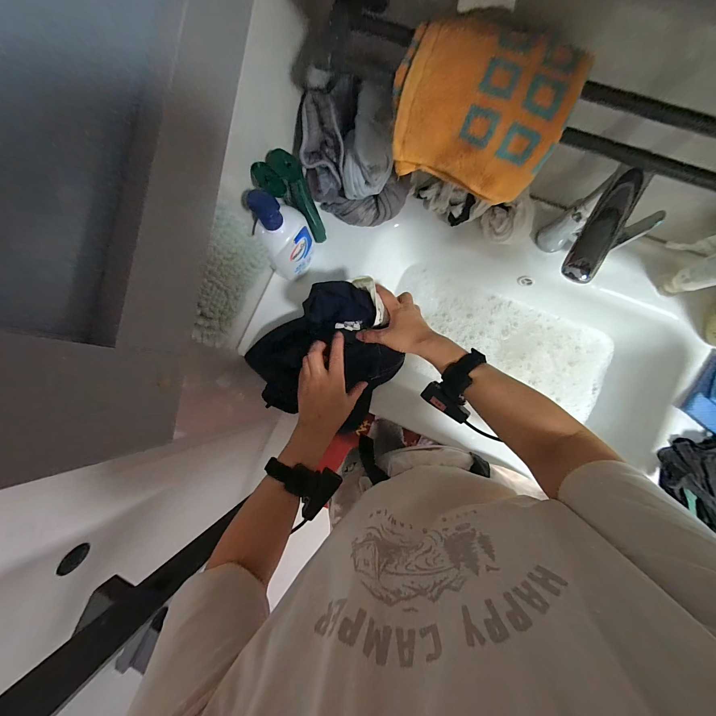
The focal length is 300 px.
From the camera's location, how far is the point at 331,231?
570mm

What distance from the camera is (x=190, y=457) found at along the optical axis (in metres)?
0.60

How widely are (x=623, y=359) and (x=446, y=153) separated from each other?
513mm

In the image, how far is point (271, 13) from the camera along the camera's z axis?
0.36m

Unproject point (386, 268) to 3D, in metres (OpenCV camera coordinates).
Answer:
(0.059, -0.184, 0.627)

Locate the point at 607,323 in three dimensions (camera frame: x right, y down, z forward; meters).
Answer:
(0.479, -0.065, 0.583)

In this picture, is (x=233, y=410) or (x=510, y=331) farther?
(x=233, y=410)

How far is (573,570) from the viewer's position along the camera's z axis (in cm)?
20.0

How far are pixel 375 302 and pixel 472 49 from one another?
0.953 ft

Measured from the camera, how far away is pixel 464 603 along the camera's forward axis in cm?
19.5

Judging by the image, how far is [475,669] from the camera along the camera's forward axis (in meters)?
0.17

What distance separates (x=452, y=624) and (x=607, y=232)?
1.387ft

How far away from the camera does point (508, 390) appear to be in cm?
35.2

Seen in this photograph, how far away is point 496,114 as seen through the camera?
0.30m

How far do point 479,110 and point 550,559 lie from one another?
0.40 m

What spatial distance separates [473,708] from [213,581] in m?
0.25

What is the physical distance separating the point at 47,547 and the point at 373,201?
651 mm

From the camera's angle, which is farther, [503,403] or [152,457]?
[152,457]

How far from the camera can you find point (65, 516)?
1.226 feet

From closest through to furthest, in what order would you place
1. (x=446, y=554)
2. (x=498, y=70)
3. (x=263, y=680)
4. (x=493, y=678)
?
(x=493, y=678) < (x=263, y=680) < (x=446, y=554) < (x=498, y=70)

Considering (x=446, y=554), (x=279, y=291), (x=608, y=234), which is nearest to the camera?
(x=446, y=554)

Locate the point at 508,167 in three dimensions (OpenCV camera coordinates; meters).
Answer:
(0.165, -0.207, 0.331)

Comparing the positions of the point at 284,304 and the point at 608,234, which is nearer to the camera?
the point at 608,234
